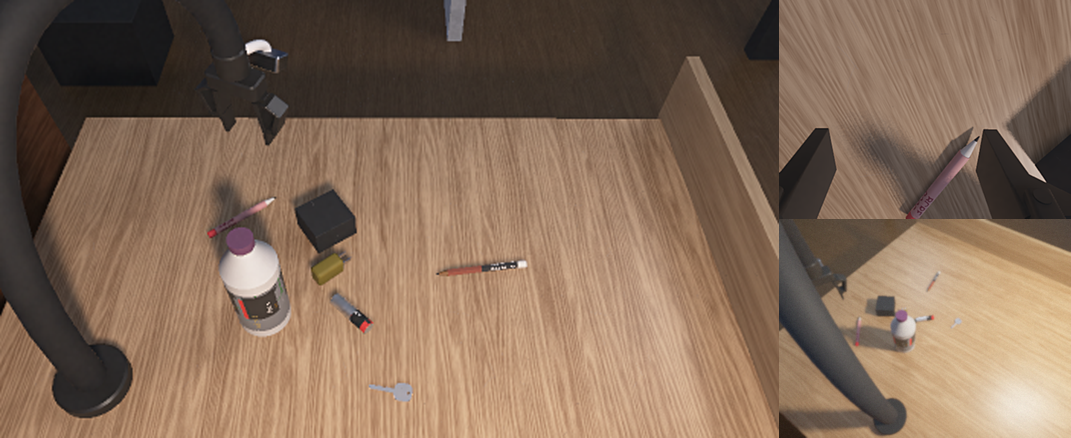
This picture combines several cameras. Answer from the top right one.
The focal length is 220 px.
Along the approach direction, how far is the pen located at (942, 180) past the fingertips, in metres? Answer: 0.067 m
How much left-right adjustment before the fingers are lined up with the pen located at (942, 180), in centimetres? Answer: 3.0 cm right
